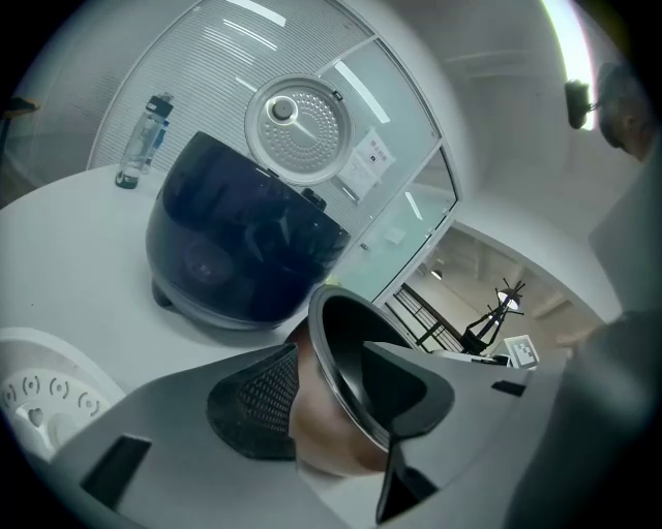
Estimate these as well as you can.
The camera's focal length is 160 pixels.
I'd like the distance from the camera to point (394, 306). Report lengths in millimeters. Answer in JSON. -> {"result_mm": 2294}
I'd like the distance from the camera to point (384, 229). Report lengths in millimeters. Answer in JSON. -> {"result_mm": 1818}
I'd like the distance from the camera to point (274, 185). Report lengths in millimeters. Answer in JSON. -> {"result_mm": 108}
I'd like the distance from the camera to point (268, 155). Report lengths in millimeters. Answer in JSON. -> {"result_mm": 291}
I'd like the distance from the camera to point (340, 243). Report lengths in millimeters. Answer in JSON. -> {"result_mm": 185}
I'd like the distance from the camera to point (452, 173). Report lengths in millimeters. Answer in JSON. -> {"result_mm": 1373}
